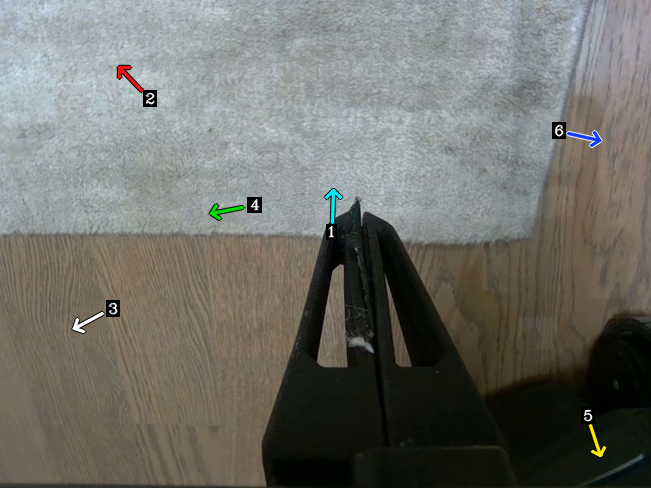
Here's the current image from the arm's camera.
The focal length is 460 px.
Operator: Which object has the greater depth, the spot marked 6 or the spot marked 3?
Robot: The more distant is the spot marked 3.
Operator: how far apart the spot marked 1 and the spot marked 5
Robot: Straight line: 31.6cm.
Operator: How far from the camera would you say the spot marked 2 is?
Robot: Roughly 41.9cm.
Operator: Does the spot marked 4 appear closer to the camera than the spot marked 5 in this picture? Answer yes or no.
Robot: no
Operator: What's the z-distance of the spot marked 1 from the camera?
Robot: 46.0cm from the camera.
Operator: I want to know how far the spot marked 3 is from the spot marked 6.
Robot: They're about 61.9cm apart.
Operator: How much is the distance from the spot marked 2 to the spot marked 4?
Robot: 16.0cm or so.
